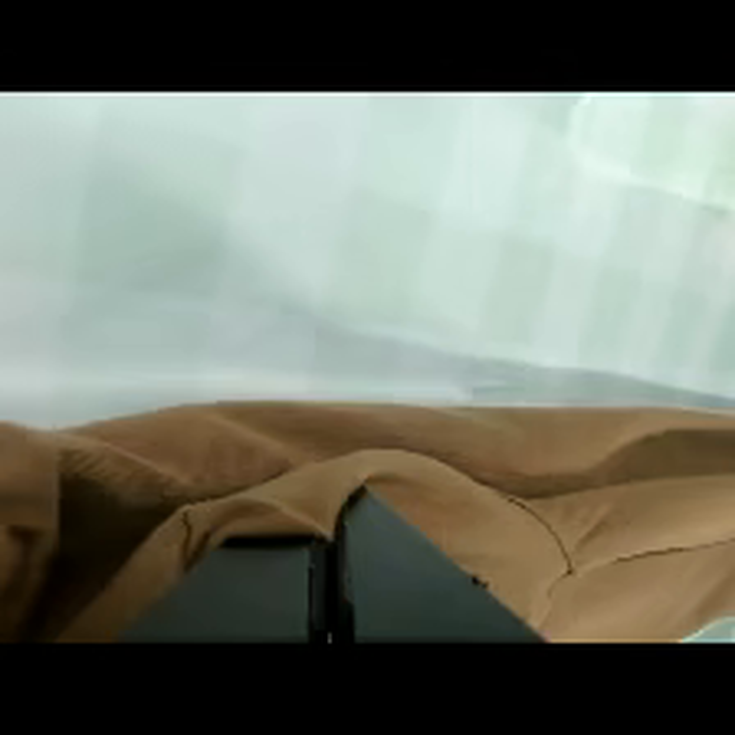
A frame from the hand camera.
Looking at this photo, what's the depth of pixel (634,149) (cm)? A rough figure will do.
32 cm, roughly.
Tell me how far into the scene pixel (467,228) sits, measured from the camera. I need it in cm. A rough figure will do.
It's 26 cm away.
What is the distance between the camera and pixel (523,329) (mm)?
That's 304 mm.
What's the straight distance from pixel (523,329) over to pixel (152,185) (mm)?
It's about 168 mm.
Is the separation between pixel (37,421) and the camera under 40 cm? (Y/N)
Y
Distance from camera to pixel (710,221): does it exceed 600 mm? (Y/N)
N
